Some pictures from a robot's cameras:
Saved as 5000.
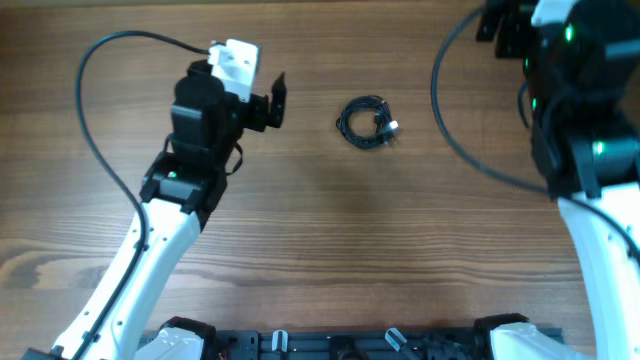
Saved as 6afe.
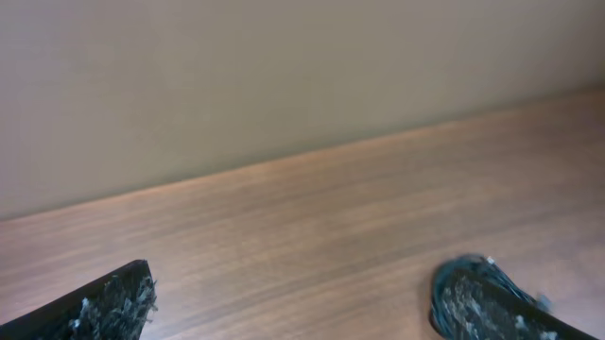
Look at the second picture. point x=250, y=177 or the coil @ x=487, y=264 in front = the coil @ x=487, y=264
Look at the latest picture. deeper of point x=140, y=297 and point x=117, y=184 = point x=117, y=184
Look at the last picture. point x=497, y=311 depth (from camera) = 7.1cm
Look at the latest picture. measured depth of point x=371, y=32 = 43.3cm
